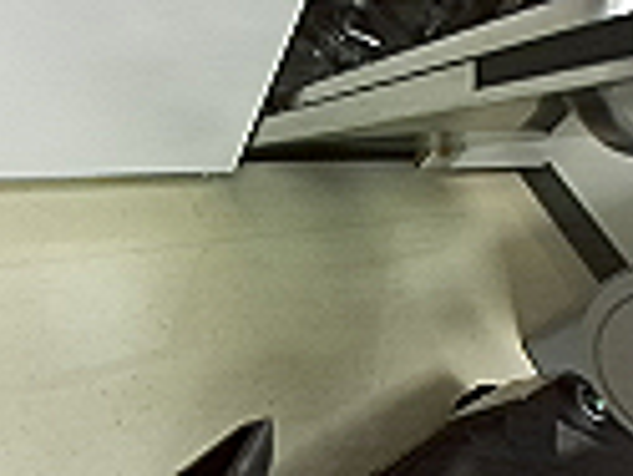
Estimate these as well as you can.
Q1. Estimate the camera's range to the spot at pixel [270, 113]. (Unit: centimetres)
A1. 83cm

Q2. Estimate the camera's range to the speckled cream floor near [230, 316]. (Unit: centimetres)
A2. 86cm

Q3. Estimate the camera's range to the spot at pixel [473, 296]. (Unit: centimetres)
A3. 115cm

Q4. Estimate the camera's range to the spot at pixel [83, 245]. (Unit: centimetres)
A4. 83cm

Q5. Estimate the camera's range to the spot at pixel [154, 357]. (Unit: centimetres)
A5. 77cm

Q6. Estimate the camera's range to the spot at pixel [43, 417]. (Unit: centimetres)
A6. 68cm

